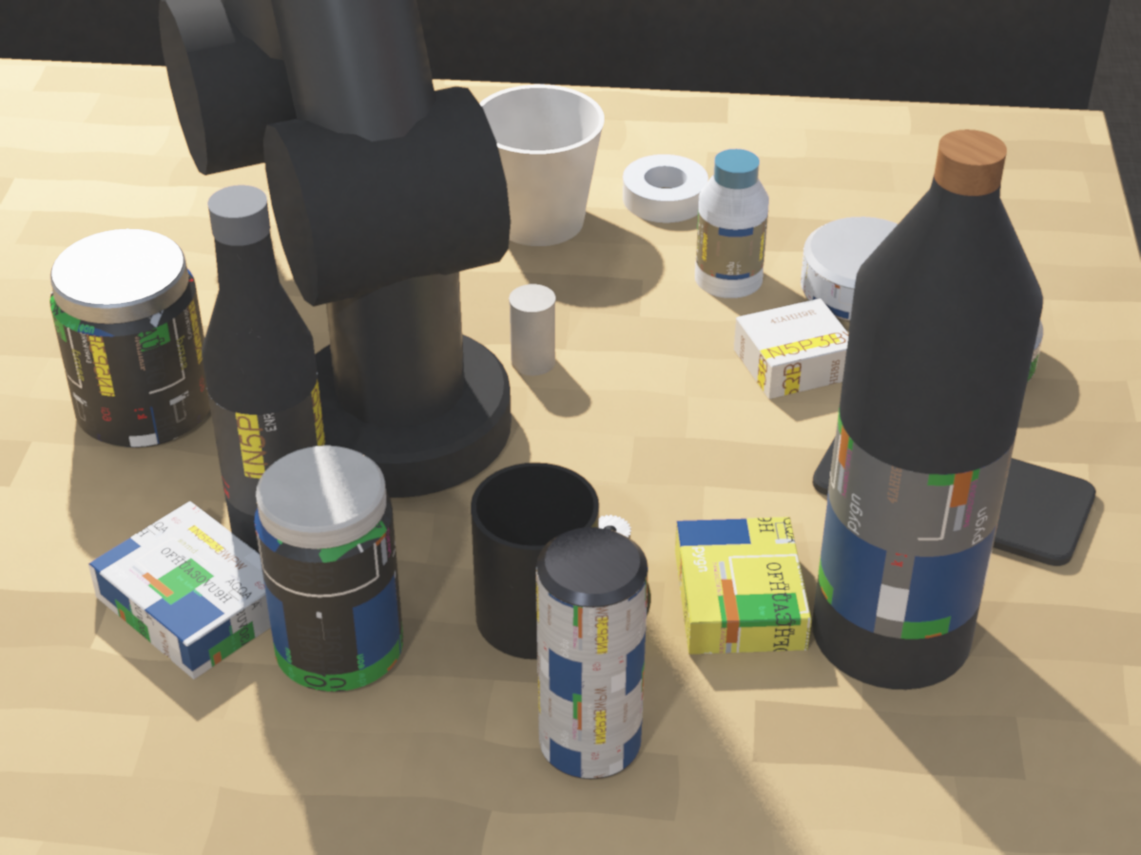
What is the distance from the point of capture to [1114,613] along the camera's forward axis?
1.017 m

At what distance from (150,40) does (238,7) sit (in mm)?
619

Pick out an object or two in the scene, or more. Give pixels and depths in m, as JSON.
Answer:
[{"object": "bottle", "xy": [732, 226], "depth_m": 1.205}]

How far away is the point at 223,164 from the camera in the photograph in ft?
3.435

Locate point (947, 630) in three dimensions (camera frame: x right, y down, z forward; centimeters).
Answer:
(19.7, 10.6, 95.0)

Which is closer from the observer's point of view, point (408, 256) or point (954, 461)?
point (954, 461)

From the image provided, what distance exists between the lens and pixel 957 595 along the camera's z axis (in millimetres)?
934

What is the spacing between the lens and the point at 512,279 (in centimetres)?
125.9

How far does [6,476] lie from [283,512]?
11.25 inches

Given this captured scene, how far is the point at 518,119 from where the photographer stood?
4.270ft

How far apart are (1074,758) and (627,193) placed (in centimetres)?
55.7

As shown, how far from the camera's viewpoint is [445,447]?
3.518 ft

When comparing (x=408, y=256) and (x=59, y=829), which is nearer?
(x=59, y=829)

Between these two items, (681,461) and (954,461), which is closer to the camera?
(954,461)

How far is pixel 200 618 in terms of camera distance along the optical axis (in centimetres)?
97.5

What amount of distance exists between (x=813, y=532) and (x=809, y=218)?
331 mm

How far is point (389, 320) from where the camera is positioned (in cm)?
103.3

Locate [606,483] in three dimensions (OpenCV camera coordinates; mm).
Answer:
(22, 34, 1099)
